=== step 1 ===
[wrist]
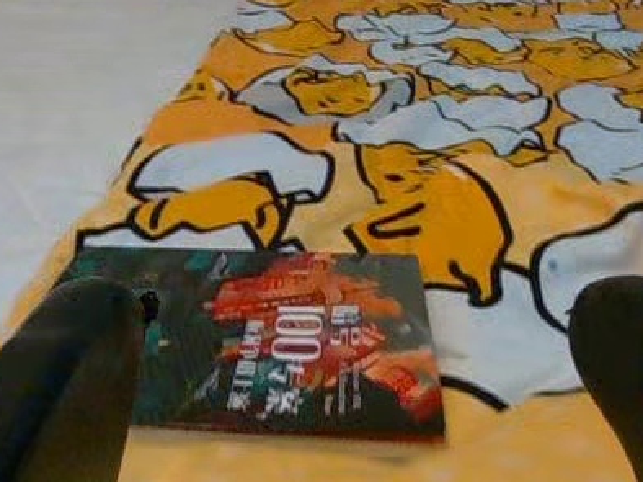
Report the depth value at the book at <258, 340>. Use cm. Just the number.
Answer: 30.8
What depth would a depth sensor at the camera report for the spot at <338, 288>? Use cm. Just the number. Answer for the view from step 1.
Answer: 34.6
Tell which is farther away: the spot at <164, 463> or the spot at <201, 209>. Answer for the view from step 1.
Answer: spot at <201, 209>
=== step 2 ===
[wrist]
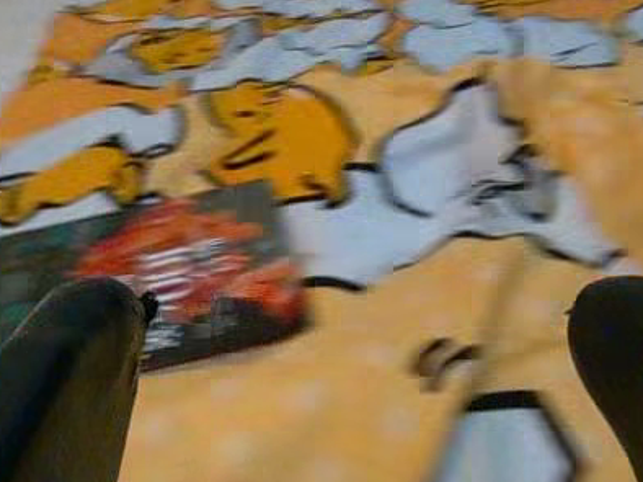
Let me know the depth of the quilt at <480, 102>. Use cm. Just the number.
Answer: 39.4
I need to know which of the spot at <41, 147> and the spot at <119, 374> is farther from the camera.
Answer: spot at <41, 147>
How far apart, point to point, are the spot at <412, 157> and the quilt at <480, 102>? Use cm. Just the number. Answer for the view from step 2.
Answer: 5.6
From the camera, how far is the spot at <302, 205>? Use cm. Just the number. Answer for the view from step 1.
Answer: 43.1
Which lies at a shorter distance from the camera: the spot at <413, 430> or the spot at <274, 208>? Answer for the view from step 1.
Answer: spot at <413, 430>
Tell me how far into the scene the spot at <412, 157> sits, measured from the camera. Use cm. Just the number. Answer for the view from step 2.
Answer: 38.3
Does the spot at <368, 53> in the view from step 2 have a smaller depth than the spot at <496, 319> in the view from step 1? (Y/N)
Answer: N
